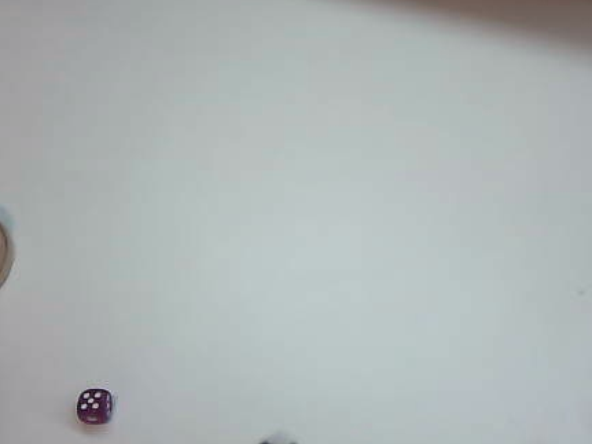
In camera coordinates, the purple die has a depth of twenty-eight centimetres.
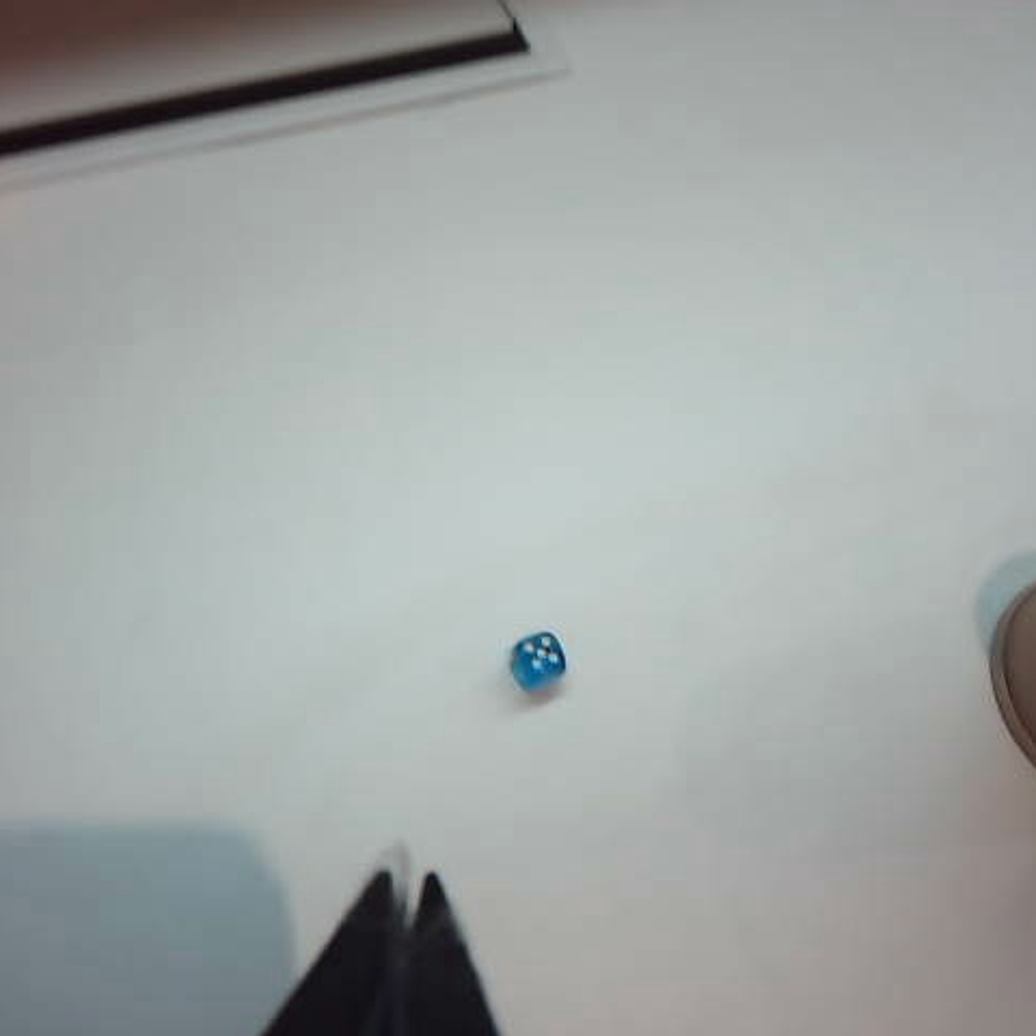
In camera coordinates, the blue die has a depth of twenty-six centimetres.
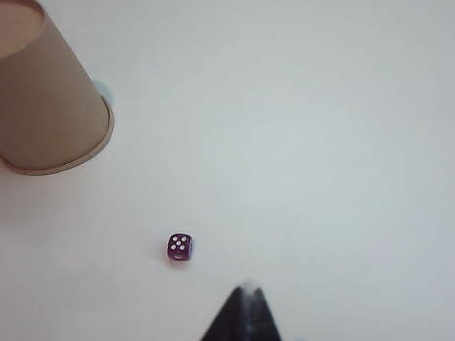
In camera coordinates, the purple die has a depth of twenty-six centimetres.
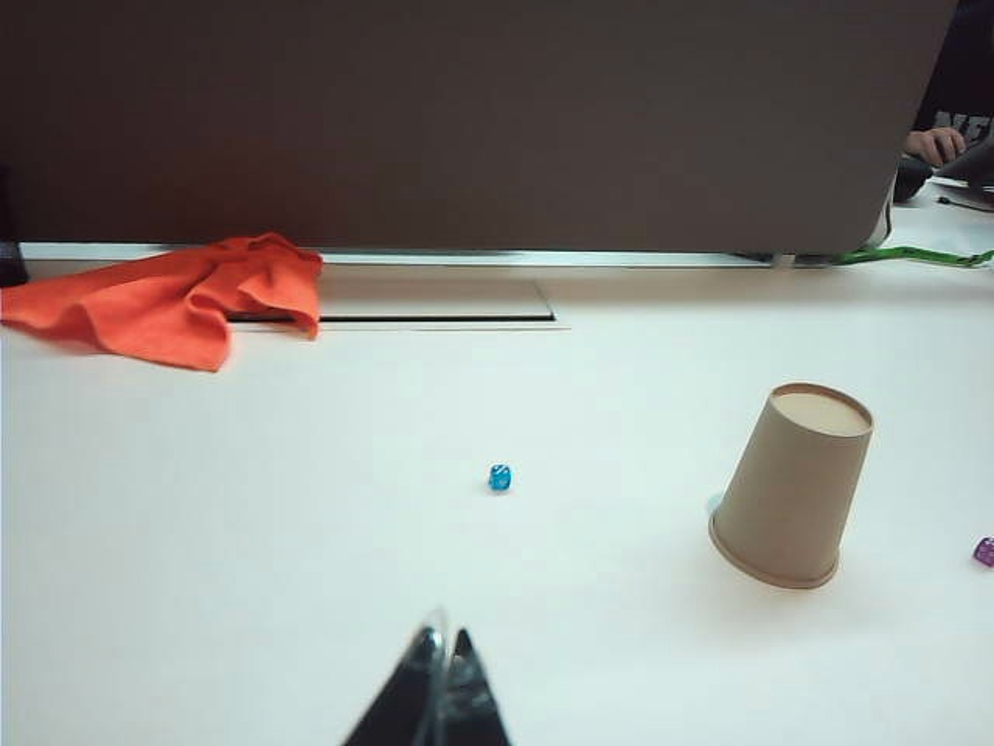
In camera coordinates, the dice has a depth of forty-three centimetres.
